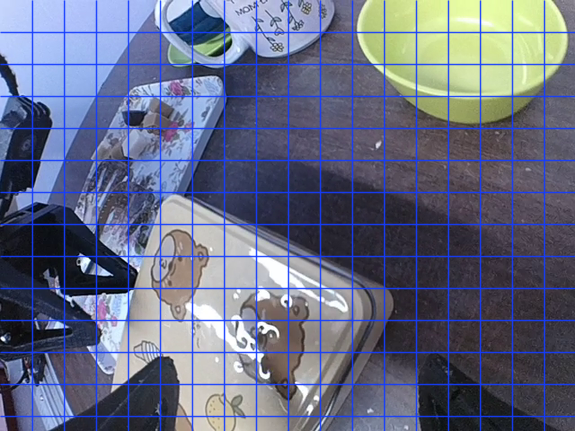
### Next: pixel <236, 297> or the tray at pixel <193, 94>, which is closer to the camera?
pixel <236, 297>

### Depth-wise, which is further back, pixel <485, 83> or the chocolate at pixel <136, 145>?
chocolate at pixel <136, 145>

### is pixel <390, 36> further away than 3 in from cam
Yep

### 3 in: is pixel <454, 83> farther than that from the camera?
Yep

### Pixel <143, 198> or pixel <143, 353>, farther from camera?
pixel <143, 198>

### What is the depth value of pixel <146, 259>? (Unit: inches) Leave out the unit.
5.8

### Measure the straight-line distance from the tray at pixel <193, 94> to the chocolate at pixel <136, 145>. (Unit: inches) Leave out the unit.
3.2

